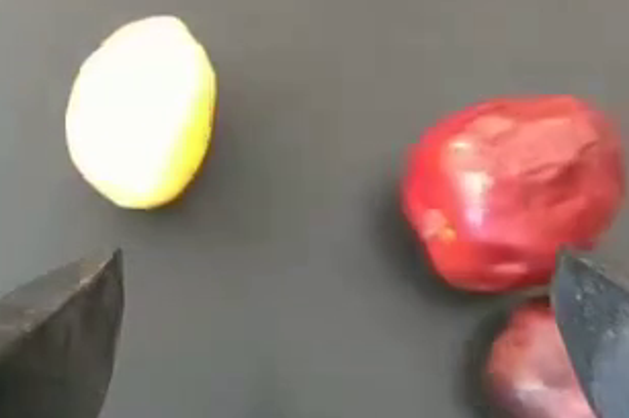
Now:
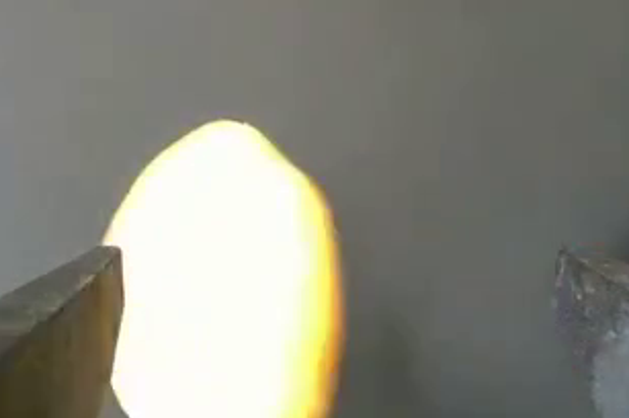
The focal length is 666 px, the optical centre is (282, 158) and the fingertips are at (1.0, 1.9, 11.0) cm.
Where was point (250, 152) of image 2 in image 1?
[175, 37]
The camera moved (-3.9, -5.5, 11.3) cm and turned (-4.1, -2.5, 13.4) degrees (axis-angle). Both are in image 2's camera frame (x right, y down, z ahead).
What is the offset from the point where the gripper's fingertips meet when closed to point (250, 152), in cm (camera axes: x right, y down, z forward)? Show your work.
In image 1: (175, 37)
Lens distortion: small
Without the rotation = (175, 37) rotated by (4.1, 2.5, -13.4) degrees = (172, 14)
Shift in y = 14 - 152 = -138 px
Pixels from centre = 14 - 158 = -144 px
Depth = (focal length × move down - pixels from centre × move ahead) / shift = (666 × (-5.5) - (-144) × 11.3) / (-138) = (-3663 - (-1627.2)) / (-138) = -2035.8 / (-138) = 14.8 cm
Right of the camera = (x - centre x) × depth / focal length = (250 - 282) × 14.8 / 666 = -0.7 cm
Down from the camera = (y - centre y) × depth / focal length = (152 - 158) × 14.8 / 666 = -0.1 cm
Offset = (right, down, depth) - fingertips = (-0.7, -0.1, 14.8) - (1.0, 1.9, 11.0) = (-1.7, -2.0, 3.8) cm
Would closing now pinch that exact spot? no
